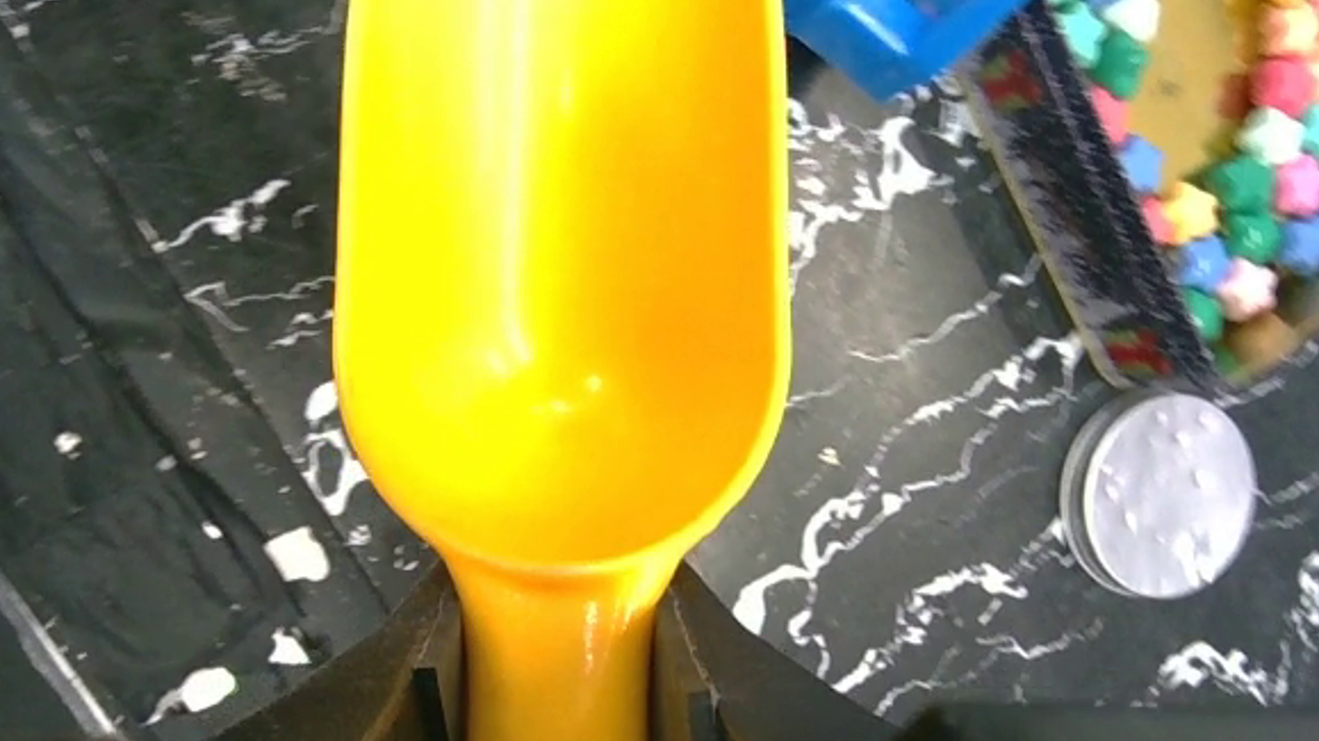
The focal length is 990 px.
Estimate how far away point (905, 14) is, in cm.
29.9
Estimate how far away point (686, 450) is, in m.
0.126
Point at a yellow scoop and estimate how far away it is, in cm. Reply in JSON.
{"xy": [563, 119], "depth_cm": 15.1}
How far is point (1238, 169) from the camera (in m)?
0.378
